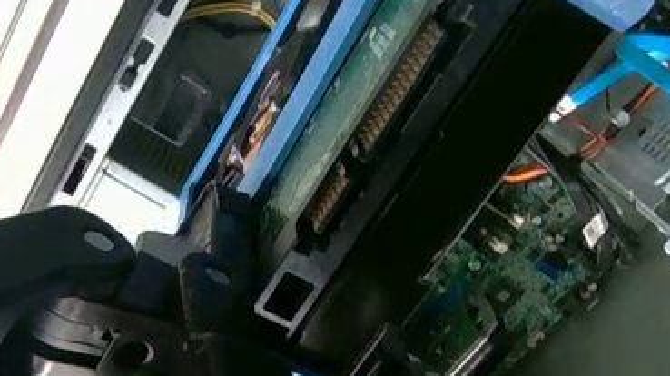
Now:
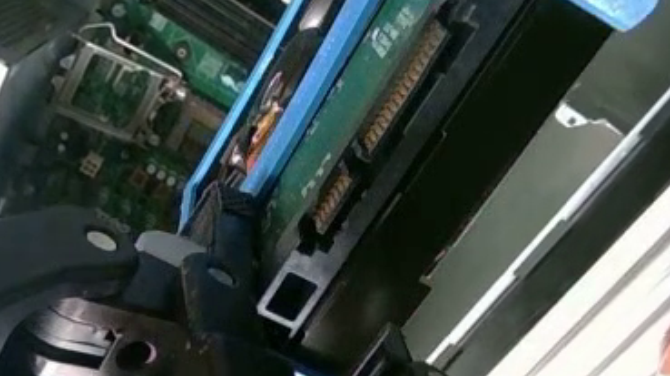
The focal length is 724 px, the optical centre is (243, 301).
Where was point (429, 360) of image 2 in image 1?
out of view
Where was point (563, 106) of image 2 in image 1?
out of view
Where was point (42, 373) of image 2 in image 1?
on the gripper
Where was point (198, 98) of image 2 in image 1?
hidden
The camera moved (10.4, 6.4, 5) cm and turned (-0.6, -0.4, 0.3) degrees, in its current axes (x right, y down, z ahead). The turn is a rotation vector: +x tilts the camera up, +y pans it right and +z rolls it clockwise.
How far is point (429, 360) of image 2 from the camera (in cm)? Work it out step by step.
Same point in image 1: out of view, so can't triangulate
Depth by eye ≈ 35.0 cm
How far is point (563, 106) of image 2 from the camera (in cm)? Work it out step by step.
Same point in image 1: out of view, so can't triangulate
Depth by eye ≈ 29.9 cm
